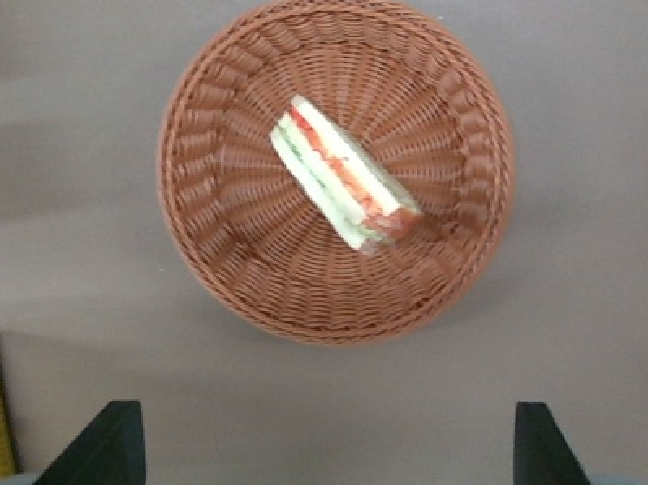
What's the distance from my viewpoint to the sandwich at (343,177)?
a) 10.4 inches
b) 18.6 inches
b
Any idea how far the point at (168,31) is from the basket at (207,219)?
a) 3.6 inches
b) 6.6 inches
b
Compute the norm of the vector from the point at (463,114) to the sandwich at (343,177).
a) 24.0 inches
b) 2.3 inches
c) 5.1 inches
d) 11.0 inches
c
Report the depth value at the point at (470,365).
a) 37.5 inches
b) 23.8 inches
b
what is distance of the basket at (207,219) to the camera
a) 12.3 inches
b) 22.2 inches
b
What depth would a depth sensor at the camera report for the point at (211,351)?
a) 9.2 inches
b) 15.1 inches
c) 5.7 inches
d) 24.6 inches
d
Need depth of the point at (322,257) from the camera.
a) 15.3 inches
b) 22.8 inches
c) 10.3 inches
b
